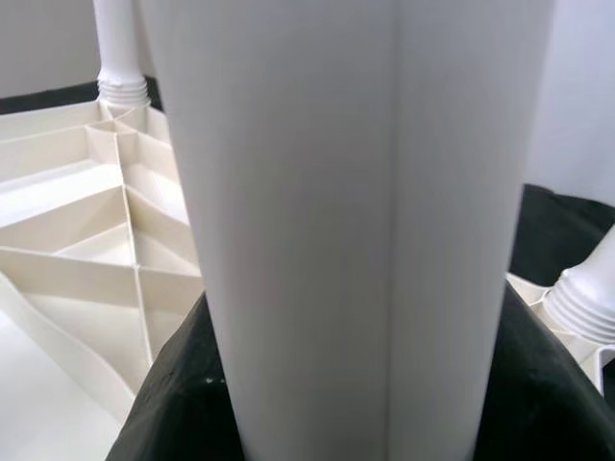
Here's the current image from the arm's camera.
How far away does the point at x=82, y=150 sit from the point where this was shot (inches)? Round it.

16 inches.

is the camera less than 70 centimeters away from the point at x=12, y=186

yes

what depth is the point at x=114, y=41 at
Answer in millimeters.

That's 375 millimeters.

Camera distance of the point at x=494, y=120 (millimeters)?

The point at x=494, y=120 sits about 45 millimeters away.

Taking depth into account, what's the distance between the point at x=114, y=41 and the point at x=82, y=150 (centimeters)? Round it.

Estimated: 11 centimeters.

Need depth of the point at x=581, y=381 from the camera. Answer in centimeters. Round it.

Roughly 6 centimeters from the viewpoint.

